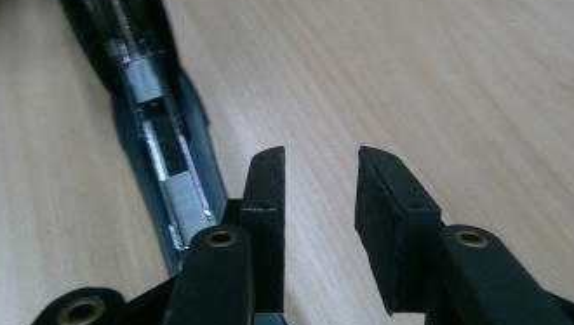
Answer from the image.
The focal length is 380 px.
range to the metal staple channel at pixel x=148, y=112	19.1 centimetres
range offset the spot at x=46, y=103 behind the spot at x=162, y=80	4.2 centimetres
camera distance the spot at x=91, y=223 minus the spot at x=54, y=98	-3.9 centimetres
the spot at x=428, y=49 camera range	27.5 centimetres
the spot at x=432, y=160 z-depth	23.0 centimetres
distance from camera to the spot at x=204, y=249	6.6 centimetres
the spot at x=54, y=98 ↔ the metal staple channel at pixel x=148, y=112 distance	10.0 centimetres
